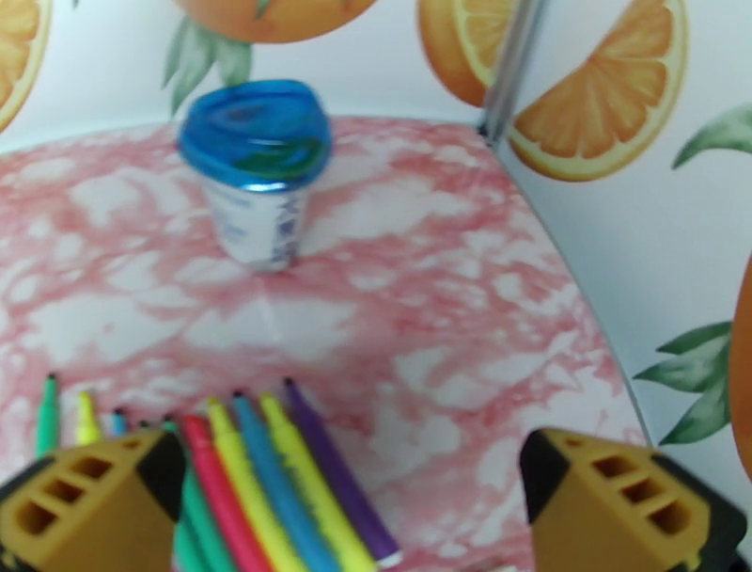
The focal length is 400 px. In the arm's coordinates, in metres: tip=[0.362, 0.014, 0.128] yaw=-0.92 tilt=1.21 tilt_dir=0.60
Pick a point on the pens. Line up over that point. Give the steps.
Pens: pixel (282, 480)
Spot straight below the gripper: (333, 510)
Error right in the image ≈ -0.025 m
Error up in the image ≈ 0.015 m
Image right, in the arm's axes = (cos(yaw), sin(yaw)) = (cos(-0.92), sin(-0.92)) = (0.606, -0.796)
Image up, in the arm's axes = (-sin(yaw), cos(yaw)) = (0.796, 0.606)
Move = error right · image right + error up · image up = -0.025 · (0.606, -0.796) + 0.015 · (0.796, 0.606) = (-0.003, 0.029) m
New position = tip + move = (0.362, 0.014) + (-0.003, 0.029) = (0.359, 0.043) m
Length of the move = √((-0.003)² + 0.029²) = 0.029 m
Lined up already (within 0.02 m)? 0.029 ≥ 0.02, so no
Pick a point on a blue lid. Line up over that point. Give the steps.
Blue lid: pixel (253, 180)
Spot straight below the gripper: (333, 510)
Error right in the image ≈ -0.052 m
Error up in the image ≈ 0.139 m
Image right, in the arm's axes = (cos(yaw), sin(yaw)) = (cos(-0.92), sin(-0.92)) = (0.606, -0.796)
Image up, in the arm's axes = (-sin(yaw), cos(yaw)) = (0.796, 0.606)
Move = error right · image right + error up · image up = -0.052 · (0.606, -0.796) + 0.139 · (0.796, 0.606) = (0.079, 0.126) m
New position = tip + move = (0.362, 0.014) + (0.079, 0.126) = (0.441, 0.140) m
Length of the move = √(0.079² + 0.126²) = 0.149 m
Lined up already (within 0.02 m)? 0.149 ≥ 0.02, so no
